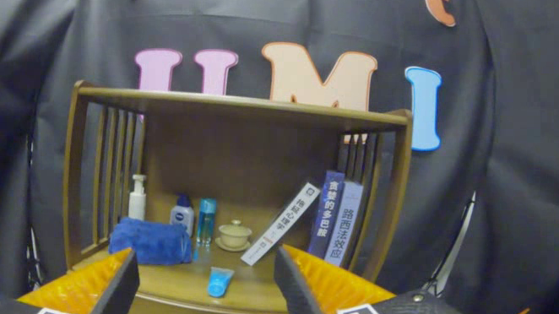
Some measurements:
(1) For this photo, is the blue tube near x=219, y=282 or the lidded cup near x=235, y=234 closer to the camera?
Solution: The blue tube.
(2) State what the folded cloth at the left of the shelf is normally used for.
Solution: It looks like a towel, which is normally used for drying or wiping things.
(3) The surface at x=36, y=203 and the folded blue towel near x=150, y=241: which of them is farther from the lens?
Solution: The surface at x=36, y=203.
(4) Along the viewing direction, how far away is the point near x=254, y=292? Measure in inches.
Solution: 18.4 inches.
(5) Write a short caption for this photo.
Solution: A robot gripper faces a wooden shelf holding books, toiletries and other household items.
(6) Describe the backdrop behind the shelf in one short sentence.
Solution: The backdrop is dark fabric with large colourful letters on it.
(7) How far is it from the lidded cup near x=235, y=234 over to the surface at x=36, y=203? Measure in inches.
Solution: 25.6 inches.
